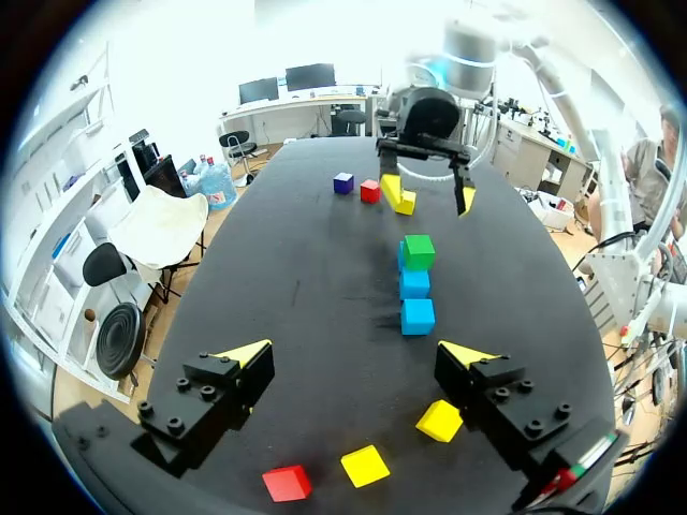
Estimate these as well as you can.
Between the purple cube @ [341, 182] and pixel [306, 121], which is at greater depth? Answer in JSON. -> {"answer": "pixel [306, 121]"}
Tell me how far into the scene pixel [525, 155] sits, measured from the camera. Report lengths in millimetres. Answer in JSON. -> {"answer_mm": 1361}
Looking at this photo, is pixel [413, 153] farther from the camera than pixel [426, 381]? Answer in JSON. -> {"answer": true}
